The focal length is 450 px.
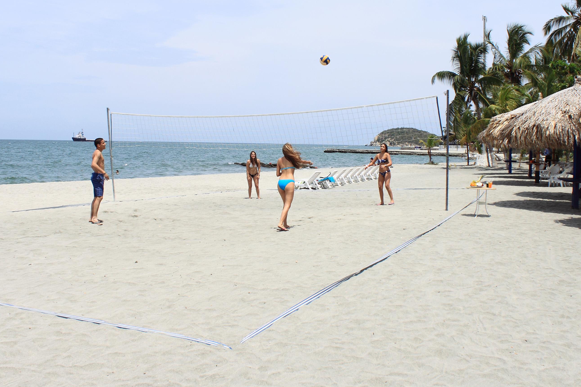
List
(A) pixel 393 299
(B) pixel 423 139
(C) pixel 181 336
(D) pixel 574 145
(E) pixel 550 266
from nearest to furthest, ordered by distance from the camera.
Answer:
1. (C) pixel 181 336
2. (A) pixel 393 299
3. (E) pixel 550 266
4. (D) pixel 574 145
5. (B) pixel 423 139

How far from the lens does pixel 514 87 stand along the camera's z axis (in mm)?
20736

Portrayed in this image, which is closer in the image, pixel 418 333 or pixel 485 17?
pixel 418 333

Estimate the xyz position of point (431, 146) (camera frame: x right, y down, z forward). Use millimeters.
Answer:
(10044, -3393, 32034)

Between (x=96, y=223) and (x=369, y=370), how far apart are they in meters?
5.60

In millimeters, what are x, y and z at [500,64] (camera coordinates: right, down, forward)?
(11423, -7027, 24078)

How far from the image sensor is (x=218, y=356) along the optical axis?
2.74 m

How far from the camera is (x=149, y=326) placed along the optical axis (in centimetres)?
319

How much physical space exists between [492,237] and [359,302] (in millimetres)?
3084

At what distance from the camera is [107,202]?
393 inches

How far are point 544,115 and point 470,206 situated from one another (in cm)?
225

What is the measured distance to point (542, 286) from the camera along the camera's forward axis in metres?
3.99

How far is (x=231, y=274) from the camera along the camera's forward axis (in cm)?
436

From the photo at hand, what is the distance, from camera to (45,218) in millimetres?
7645

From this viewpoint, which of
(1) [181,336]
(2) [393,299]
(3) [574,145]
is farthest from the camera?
(3) [574,145]

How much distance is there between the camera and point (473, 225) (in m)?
6.67

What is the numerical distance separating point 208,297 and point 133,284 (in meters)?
0.83

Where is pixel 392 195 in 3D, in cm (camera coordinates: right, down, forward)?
(211, 3, 939)

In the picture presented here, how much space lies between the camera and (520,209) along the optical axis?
27.5 ft

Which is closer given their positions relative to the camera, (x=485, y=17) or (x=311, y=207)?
(x=311, y=207)

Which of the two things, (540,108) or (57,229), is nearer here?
(57,229)

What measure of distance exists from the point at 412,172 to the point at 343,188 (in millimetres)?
9576

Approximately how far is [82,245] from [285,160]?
2833 mm
